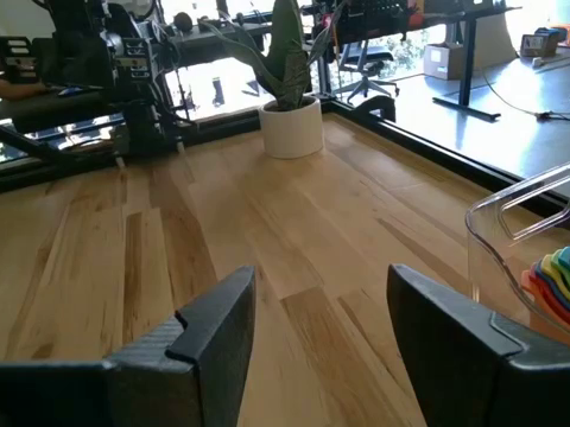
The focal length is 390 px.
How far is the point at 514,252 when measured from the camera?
340 millimetres

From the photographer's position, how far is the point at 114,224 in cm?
49.8

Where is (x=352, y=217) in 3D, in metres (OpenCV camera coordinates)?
(0.075, 0.005, 0.429)

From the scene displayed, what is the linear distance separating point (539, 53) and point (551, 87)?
3.049ft

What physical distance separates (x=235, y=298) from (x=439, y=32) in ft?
15.587

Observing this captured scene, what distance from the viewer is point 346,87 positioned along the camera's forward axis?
3642mm

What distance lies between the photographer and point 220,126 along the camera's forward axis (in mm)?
753

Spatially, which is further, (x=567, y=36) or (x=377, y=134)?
(x=567, y=36)

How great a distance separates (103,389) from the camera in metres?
0.034

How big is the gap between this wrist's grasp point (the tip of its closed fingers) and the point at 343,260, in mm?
262

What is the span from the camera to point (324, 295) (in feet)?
1.077

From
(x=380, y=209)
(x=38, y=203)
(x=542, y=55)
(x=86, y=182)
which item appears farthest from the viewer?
(x=542, y=55)

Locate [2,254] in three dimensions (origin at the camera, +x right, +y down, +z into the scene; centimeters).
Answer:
(-34.6, 5.0, 47.3)

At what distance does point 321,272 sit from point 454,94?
379.7 cm

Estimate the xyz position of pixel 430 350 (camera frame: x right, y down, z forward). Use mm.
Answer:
(31, 29, 80)

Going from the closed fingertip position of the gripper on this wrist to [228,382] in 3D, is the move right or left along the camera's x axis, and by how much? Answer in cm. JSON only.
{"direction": "left", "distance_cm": 2.3}

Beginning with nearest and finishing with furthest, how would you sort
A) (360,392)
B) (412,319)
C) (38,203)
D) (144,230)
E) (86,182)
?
(412,319) → (360,392) → (144,230) → (38,203) → (86,182)

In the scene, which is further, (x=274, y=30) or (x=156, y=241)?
(x=274, y=30)

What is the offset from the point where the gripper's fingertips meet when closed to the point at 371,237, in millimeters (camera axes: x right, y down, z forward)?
(76, 6, 281)

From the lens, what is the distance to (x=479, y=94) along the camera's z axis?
3.507 metres

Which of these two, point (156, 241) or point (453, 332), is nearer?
point (453, 332)

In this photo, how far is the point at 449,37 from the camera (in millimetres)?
4038

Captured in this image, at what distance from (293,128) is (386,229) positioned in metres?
0.250

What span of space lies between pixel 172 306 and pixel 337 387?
168 mm

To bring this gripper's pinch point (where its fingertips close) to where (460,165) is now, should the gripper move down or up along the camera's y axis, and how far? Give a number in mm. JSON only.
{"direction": "up", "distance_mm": 80}

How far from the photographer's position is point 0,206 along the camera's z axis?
23.81 inches

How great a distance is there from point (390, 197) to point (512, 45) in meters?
4.640
